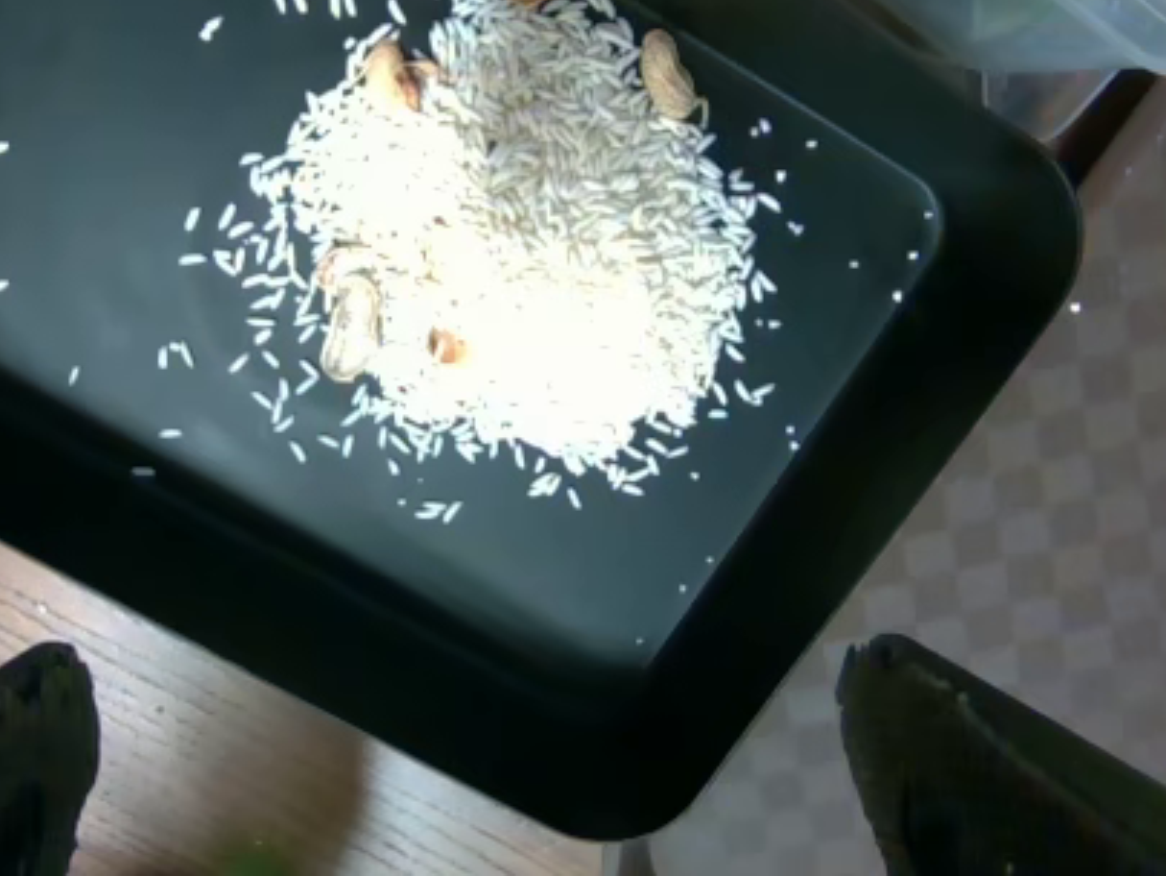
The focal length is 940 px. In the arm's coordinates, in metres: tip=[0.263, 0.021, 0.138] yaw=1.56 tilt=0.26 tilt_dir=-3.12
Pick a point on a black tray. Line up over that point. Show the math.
Black tray: at (554, 644)
Going straight down, the gripper lands at: (463, 379)
Offset right in the image ≈ 0.026 m
Offset up in the image ≈ -0.075 m
Image right, in the arm's axes = (cos(yaw), sin(yaw)) = (cos(1.56), sin(1.56)) = (0.011, 1.000)
Image up, in the arm's axes = (-sin(yaw), cos(yaw)) = (-1.000, 0.011)
Move = offset right · image right + offset up · image up = 0.026 · (0.011, 1.000) + (-0.075) · (-1.000, 0.011) = (0.075, 0.025) m
New position = tip + move = (0.263, 0.021) + (0.075, 0.025) = (0.338, 0.046) m
Distance to move = √(0.075² + 0.025²) = 0.079 m
Lined up before moving (within 0.02 m)? 0.079 ≥ 0.02, so no
